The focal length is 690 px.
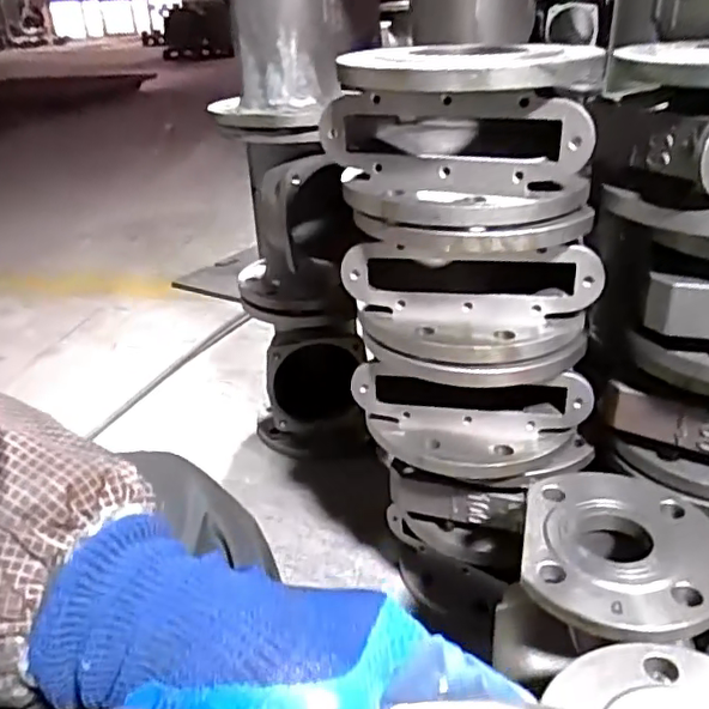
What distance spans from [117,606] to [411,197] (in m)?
0.41

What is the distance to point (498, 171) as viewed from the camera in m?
0.54

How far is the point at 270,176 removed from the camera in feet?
3.05

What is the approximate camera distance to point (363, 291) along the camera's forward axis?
0.63m

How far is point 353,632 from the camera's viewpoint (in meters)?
0.22

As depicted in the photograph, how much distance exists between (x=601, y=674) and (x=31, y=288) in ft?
6.24

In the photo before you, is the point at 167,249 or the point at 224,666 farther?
the point at 167,249

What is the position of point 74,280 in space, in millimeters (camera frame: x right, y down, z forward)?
(-754, -198, 1864)

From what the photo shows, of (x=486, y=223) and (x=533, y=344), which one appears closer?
(x=486, y=223)

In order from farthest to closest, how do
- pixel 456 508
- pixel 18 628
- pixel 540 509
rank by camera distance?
pixel 456 508, pixel 540 509, pixel 18 628

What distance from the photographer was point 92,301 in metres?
1.66

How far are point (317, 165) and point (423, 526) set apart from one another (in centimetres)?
45.3

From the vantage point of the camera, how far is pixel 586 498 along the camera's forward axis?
1.799ft

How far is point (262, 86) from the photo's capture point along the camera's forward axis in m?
0.83

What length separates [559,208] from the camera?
1.765ft

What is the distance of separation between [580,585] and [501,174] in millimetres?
309

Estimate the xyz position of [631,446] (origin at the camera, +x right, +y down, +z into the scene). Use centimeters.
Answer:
(25.6, 8.5, 64.0)

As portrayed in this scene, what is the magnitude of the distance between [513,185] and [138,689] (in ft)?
1.48

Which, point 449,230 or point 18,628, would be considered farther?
point 449,230

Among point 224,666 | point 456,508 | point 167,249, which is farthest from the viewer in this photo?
point 167,249

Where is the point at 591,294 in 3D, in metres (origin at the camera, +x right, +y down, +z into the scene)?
(0.203, -0.052, 0.594)

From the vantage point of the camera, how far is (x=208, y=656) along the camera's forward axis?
0.649ft

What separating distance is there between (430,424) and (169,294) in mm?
1182
